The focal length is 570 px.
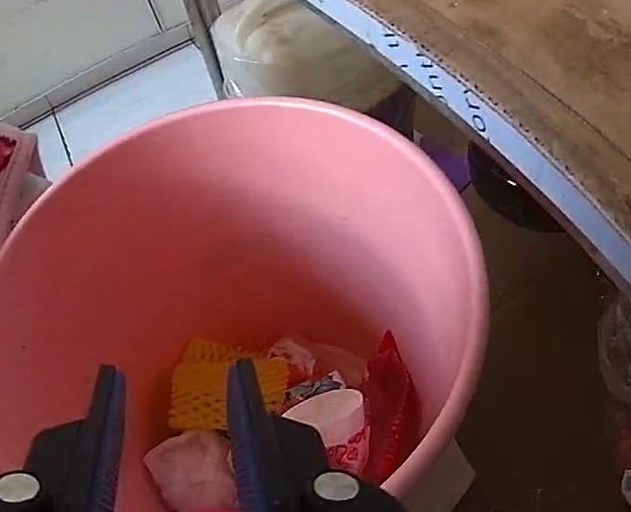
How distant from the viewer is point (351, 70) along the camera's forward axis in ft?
1.693

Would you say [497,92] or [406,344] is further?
[406,344]

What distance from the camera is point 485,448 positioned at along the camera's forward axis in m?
0.464

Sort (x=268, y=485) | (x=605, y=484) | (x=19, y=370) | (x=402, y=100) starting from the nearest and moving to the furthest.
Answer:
(x=268, y=485), (x=19, y=370), (x=605, y=484), (x=402, y=100)

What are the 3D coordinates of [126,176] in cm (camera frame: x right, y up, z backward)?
(-10.0, 4.3, -29.0)

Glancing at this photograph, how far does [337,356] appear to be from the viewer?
0.412 m

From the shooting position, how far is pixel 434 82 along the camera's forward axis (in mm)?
242

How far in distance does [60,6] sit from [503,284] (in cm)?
86.5

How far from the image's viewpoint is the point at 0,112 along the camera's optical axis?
3.170 feet

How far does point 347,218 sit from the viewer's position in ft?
1.040

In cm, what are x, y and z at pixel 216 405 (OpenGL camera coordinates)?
(-6.2, -9.8, -36.1)

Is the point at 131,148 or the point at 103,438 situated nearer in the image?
the point at 103,438

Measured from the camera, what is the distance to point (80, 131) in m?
1.011

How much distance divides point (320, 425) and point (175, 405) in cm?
11.1

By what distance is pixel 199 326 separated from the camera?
1.266 feet

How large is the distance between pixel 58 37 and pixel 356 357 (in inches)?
34.10

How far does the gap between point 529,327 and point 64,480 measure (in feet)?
1.715

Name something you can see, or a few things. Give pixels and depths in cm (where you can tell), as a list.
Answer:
- yellow foam net (219, 387)
- white cup (334, 410): 31.4 cm
